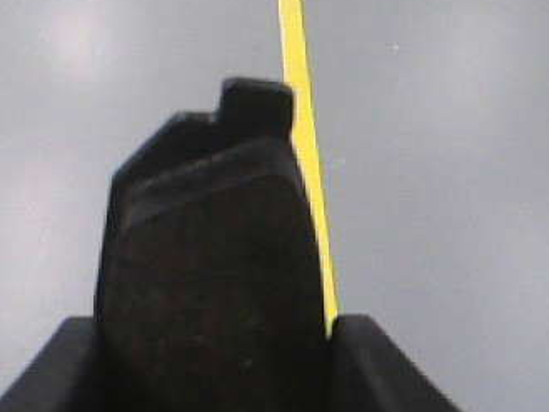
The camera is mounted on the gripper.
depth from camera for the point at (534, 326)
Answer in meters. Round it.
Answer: 1.42 meters.
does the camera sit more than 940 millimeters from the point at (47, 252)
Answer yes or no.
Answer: Yes.
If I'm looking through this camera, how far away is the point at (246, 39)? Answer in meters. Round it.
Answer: 1.89 meters.
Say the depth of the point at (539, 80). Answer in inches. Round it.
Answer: 76 inches.
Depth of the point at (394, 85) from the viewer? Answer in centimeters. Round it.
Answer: 185 centimeters.
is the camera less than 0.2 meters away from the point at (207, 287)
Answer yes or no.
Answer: Yes.
